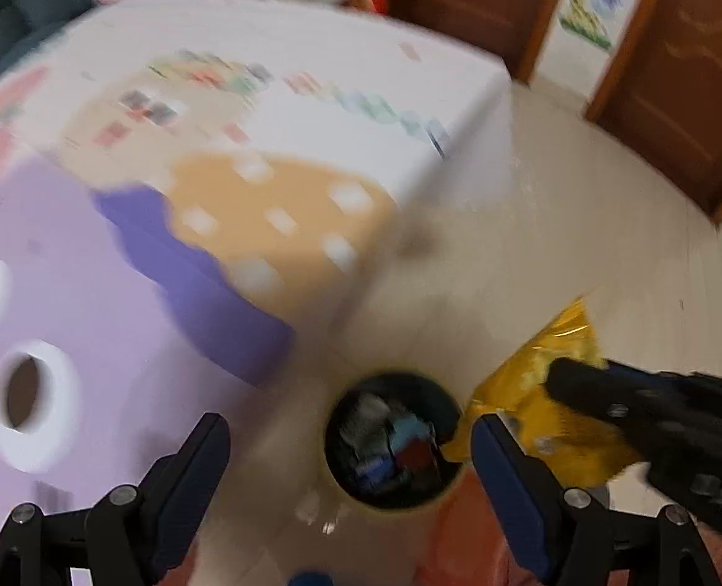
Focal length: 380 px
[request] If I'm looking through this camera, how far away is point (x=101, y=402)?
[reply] 0.138 m.
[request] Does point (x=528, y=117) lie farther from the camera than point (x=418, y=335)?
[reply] Yes.
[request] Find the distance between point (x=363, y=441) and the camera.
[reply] 0.637 m.
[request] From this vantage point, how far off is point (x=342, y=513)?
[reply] 0.673 m.
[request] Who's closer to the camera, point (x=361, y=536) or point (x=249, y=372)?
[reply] Point (x=249, y=372).
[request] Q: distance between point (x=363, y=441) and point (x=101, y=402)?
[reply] 0.556 m.
